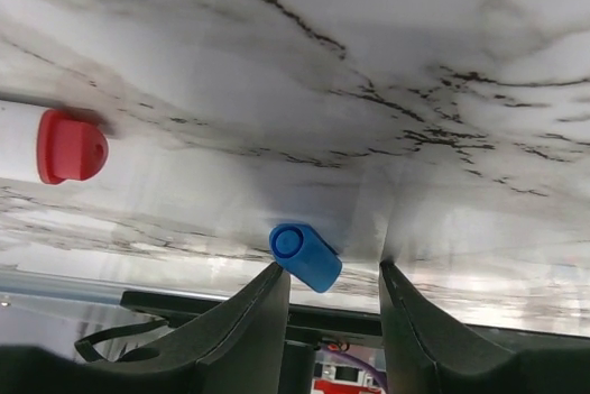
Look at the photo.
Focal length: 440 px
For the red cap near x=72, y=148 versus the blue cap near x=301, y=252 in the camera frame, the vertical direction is up.
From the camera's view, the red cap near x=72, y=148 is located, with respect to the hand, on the left.
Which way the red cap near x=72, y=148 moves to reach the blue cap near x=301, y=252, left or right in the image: right.
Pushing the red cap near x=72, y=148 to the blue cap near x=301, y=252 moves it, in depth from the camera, farther
